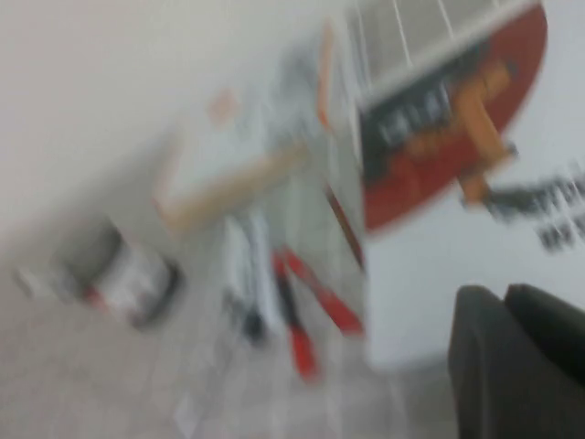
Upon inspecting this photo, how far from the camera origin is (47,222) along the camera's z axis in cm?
94.2

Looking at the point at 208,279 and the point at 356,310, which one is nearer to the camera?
the point at 356,310

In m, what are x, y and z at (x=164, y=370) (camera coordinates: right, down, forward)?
(-0.114, 0.137, 0.522)

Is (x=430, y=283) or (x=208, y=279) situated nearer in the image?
(x=430, y=283)

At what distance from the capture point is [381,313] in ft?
1.208

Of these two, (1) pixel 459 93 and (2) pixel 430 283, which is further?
(1) pixel 459 93

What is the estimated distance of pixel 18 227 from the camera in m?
0.993

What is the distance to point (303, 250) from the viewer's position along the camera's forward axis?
1.618ft

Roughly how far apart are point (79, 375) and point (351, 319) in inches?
14.03

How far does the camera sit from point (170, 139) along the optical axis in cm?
82.7

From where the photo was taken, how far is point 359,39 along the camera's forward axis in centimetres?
62.0

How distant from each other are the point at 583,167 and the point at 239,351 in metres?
0.293

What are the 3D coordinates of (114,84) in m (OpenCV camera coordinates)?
(-0.233, -0.194, 0.761)

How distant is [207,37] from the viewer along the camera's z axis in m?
0.704

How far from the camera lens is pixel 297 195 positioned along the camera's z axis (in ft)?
1.800

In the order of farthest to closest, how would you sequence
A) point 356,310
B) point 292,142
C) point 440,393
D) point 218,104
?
point 218,104, point 292,142, point 356,310, point 440,393

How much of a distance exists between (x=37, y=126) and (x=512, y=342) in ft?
2.800

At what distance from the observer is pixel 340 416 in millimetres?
366

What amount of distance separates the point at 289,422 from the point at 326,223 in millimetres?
177

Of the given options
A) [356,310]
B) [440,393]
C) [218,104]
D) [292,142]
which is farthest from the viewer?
[218,104]

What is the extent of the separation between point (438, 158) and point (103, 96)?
0.532 m

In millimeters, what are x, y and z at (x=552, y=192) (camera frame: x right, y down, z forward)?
(160, -20, 333)

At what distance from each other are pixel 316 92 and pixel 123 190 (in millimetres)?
400
